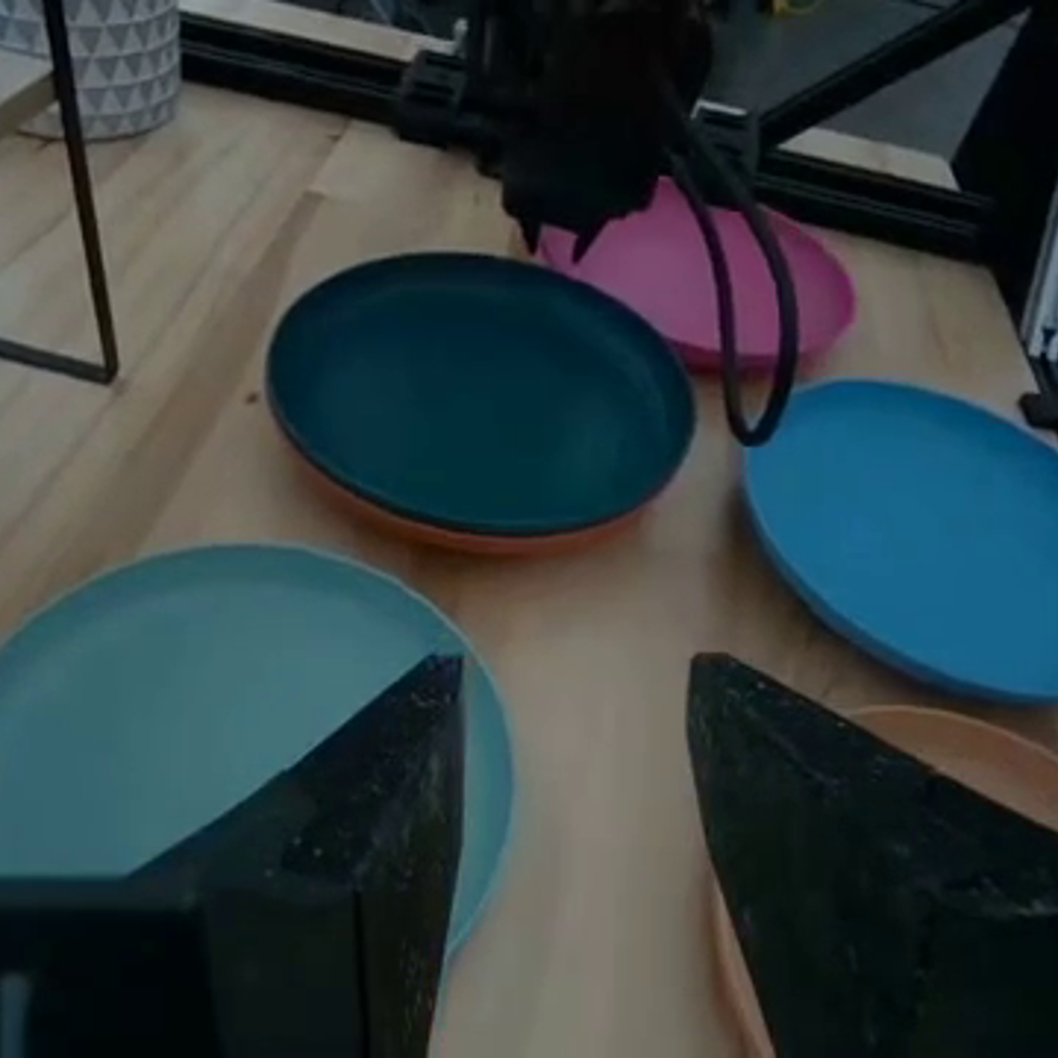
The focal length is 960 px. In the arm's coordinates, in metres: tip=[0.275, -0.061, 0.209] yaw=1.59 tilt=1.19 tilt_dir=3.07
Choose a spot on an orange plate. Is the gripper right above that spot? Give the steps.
Orange plate: at (489, 545)
Where the gripper would land: below the image
Error right in the image ≈ 0.022 m
Error up in the image ≈ 0.226 m
Image right, in the arm's axes = (cos(yaw), sin(yaw)) = (cos(1.59), sin(1.59)) = (-0.019, 1.000)
Image up, in the arm's axes = (-sin(yaw), cos(yaw)) = (-1.000, -0.019)
Move = error right × image right + error up × image up = 0.022 × (-0.019, 1.000) + 0.226 × (-1.000, -0.019) = (-0.226, 0.018) m
New position = tip + move = (0.275, -0.061) + (-0.226, 0.018) = (0.049, -0.043) m
Length of the move = √((-0.226)² + 0.018²) = 0.227 m
Lined up (within 0.02 m)? 0.227 ≥ 0.02, so no
